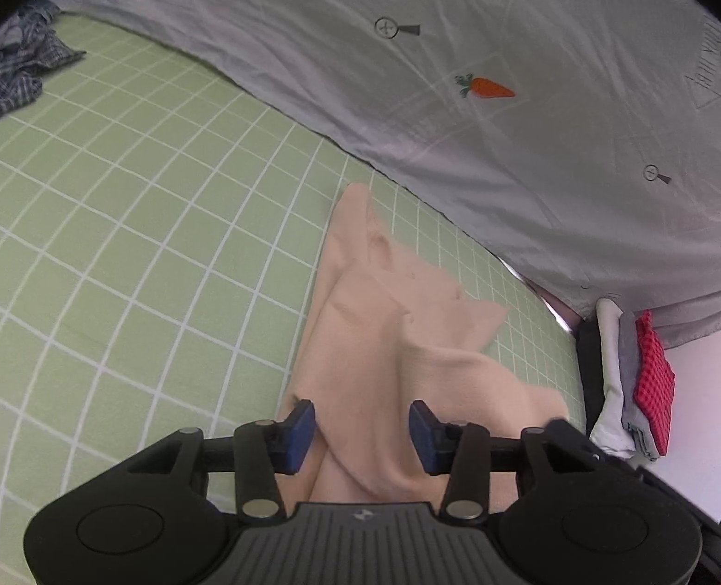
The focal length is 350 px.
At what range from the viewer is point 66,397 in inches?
5.22

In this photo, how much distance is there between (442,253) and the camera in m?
0.43

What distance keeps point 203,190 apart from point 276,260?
0.280 feet

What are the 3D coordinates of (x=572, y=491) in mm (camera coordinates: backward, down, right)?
(-55, 41, 46)

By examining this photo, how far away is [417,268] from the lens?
14.94 inches

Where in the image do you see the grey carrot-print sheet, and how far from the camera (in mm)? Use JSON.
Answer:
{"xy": [502, 107], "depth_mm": 368}

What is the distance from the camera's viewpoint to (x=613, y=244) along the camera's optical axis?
0.48 meters

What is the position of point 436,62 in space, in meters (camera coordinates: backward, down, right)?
(-0.335, -0.274, 0.086)

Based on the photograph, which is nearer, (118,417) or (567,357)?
(118,417)

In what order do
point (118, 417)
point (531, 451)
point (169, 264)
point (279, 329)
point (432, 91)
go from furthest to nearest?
point (432, 91)
point (279, 329)
point (169, 264)
point (118, 417)
point (531, 451)

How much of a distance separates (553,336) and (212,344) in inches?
23.41

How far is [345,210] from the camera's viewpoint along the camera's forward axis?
12.54 inches

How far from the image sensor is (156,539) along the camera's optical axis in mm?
42

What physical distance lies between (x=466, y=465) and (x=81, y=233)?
0.25 m

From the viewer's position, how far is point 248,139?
0.31m

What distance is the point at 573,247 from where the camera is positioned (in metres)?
0.51

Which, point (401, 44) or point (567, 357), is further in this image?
point (567, 357)

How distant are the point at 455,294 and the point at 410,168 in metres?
0.18
